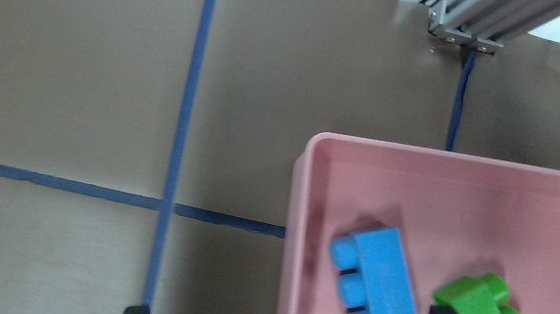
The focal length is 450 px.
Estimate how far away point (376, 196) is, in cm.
42.9
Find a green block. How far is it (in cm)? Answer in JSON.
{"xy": [477, 298], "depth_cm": 39.5}
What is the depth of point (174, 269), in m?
0.417
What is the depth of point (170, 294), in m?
0.416
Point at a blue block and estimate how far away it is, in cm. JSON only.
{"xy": [377, 287], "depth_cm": 39.2}
